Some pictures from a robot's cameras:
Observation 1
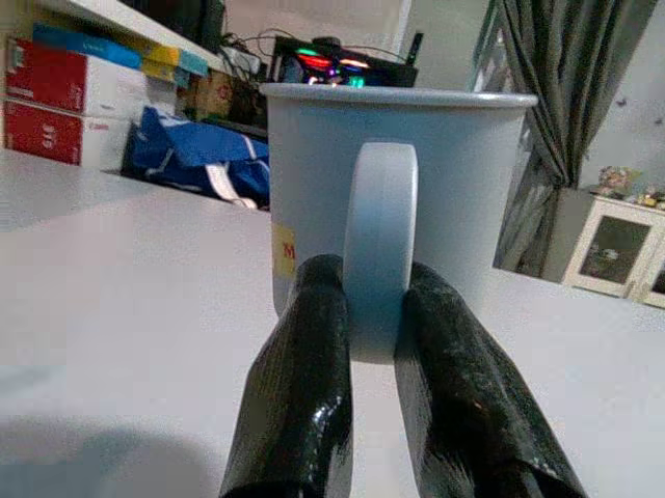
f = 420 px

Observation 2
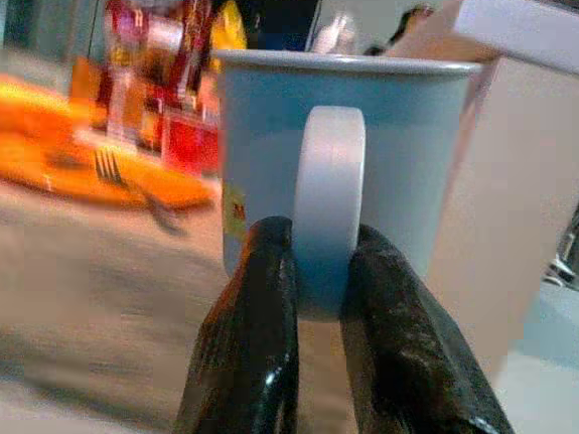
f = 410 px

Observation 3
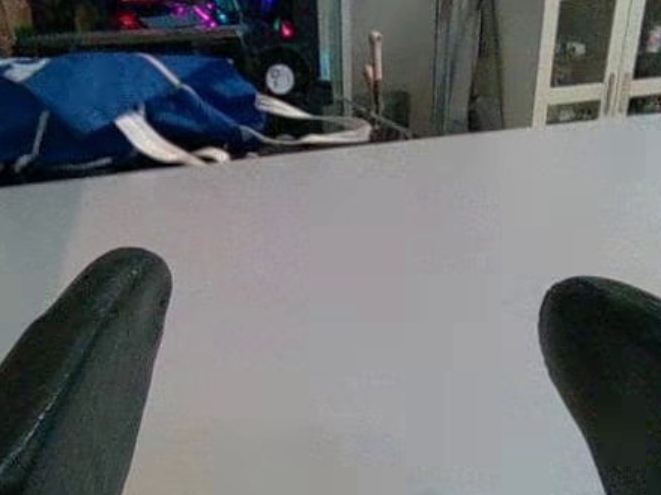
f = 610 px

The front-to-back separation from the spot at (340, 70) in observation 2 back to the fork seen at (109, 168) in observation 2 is 35 cm.
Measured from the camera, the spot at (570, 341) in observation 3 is 10 cm away.
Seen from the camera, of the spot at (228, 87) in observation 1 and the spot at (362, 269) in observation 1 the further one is the spot at (228, 87) in observation 1.
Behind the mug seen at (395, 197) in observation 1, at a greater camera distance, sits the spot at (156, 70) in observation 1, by 83 cm.
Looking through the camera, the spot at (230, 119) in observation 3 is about 85 cm away.
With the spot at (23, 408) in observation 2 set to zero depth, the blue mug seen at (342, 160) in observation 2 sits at -31 cm.
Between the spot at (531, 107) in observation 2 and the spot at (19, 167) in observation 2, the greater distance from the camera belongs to the spot at (19, 167) in observation 2.
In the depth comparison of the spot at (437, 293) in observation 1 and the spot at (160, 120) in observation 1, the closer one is the spot at (437, 293) in observation 1.
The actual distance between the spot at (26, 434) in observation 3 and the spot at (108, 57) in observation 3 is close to 82 cm.
